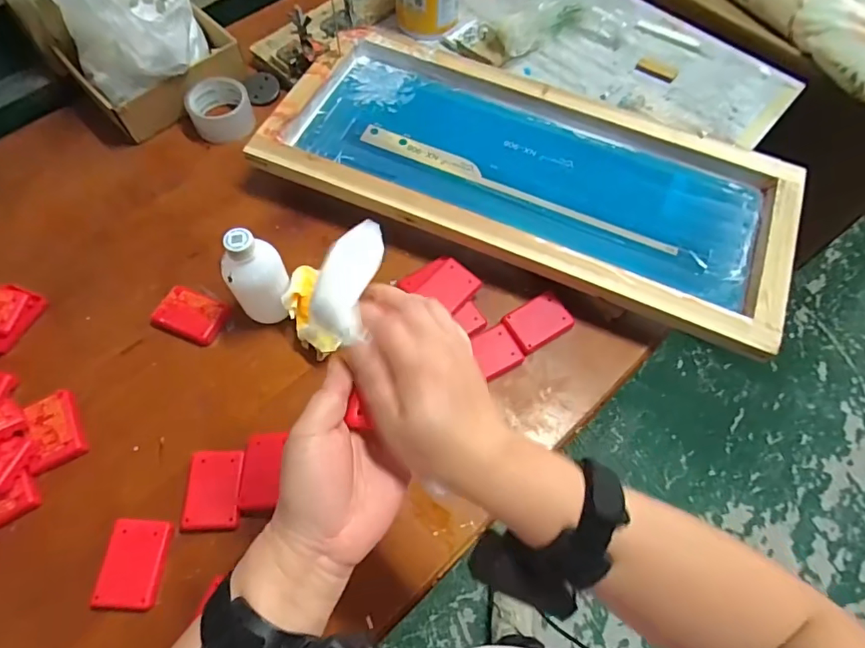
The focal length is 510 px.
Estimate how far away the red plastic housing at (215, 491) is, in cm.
54.0
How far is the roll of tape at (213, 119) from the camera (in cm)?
75.8
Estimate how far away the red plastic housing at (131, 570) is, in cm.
50.4
